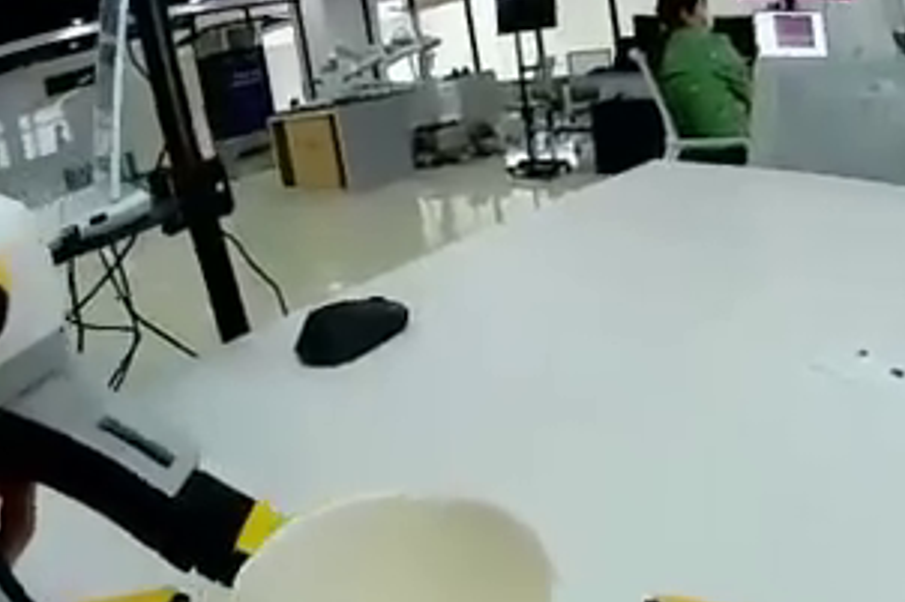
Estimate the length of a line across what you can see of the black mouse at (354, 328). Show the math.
Actual span ≈ 10.0 cm
Endpoints: (294, 344), (410, 315)
Apparent span = √((410 - 294)² + (344 - 315)²) = 120 px
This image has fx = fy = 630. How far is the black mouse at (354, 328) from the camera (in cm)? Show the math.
Depth = focal length × actual span / apparent span = 630 × 10.0 / 120 = 52.5 cm
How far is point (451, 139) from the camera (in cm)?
512.2
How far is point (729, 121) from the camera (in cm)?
188.2
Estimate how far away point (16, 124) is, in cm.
477.2
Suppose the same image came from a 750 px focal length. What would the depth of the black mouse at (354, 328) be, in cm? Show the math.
Depth = focal length × actual span / apparent span = 750 × 10.0 / 120 = 62.5 cm
